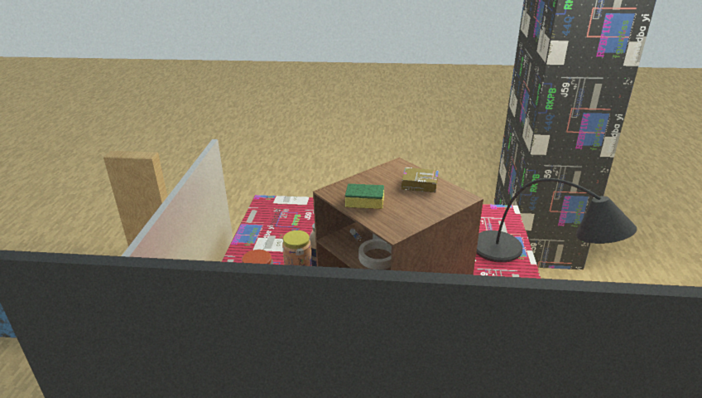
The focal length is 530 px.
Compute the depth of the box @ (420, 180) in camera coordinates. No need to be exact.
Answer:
about 133 centimetres
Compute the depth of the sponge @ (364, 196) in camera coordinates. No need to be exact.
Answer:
about 125 centimetres
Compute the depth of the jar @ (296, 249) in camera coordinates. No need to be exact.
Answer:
about 144 centimetres
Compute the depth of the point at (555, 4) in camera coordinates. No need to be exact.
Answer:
about 200 centimetres
